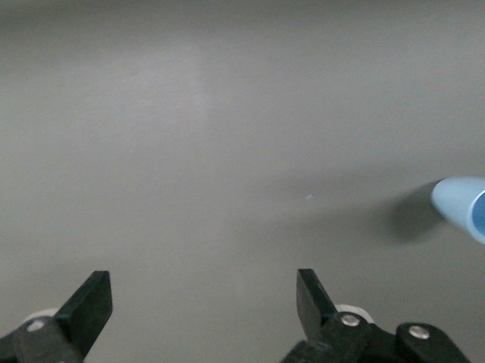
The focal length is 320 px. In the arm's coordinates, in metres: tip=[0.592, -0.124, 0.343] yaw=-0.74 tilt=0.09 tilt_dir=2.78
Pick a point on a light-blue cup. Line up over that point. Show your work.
Light-blue cup: pixel (458, 197)
Going straight down, the gripper lands at: (236, 182)
Error right in the image ≈ 0.300 m
Error up in the image ≈ -0.013 m
Image right, in the arm's axes = (cos(yaw), sin(yaw)) = (cos(-0.74), sin(-0.74)) = (0.738, -0.674)
Image up, in the arm's axes = (-sin(yaw), cos(yaw)) = (0.674, 0.738)
Move = error right · image right + error up · image up = 0.300 · (0.738, -0.674) + (-0.013) · (0.674, 0.738) = (0.213, -0.212) m
Target = tip + move = (0.592, -0.124) + (0.213, -0.212) = (0.805, -0.336) m
Distance to move = √(0.213² + (-0.212)²) = 0.301 m
Already lined up (within 0.02 m)? 0.301 ≥ 0.02, so no
